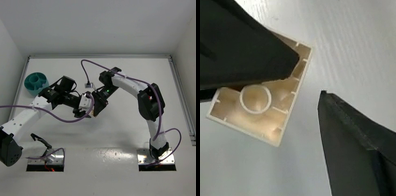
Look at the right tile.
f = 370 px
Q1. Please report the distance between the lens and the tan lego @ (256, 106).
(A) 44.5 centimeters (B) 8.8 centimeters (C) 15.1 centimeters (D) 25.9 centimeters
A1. (C) 15.1 centimeters

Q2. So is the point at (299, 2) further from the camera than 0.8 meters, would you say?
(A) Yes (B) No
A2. (B) No

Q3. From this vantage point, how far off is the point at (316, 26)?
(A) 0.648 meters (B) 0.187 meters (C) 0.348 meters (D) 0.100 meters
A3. (C) 0.348 meters

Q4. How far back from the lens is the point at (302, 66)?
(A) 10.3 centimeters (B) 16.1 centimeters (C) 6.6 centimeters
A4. (B) 16.1 centimeters

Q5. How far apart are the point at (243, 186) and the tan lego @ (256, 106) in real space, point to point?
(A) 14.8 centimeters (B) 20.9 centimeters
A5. (B) 20.9 centimeters

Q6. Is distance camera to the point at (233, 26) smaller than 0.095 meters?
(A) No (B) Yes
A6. (A) No

